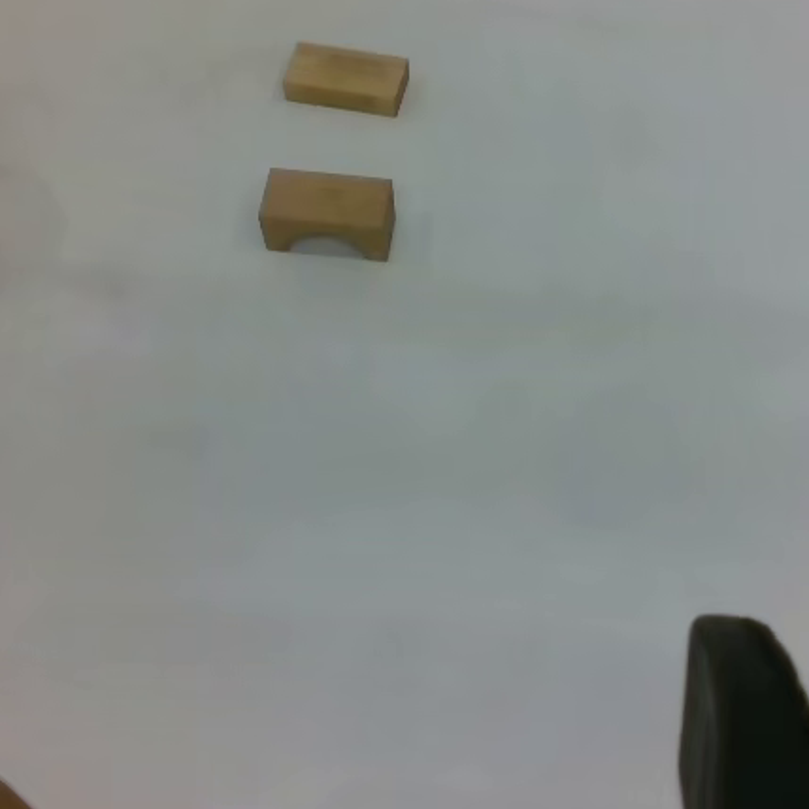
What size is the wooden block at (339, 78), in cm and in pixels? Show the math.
True span: about 6.2 cm
Endpoints: (287, 70), (404, 88)
Span in pixels = sqrt((404 - 287)^2 + (88 - 70)^2) = 118 px
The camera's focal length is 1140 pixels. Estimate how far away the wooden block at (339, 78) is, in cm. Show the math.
Distance = focal length * true span / span in pixels = 1140 * 6.2 / 118 = 59.9 cm
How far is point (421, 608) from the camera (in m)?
0.477
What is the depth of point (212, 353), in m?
0.535
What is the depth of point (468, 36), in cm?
62.8
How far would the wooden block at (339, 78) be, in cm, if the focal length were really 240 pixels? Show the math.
Distance = focal length * true span / span in pixels = 240 * 6.2 / 118 = 12.6 cm
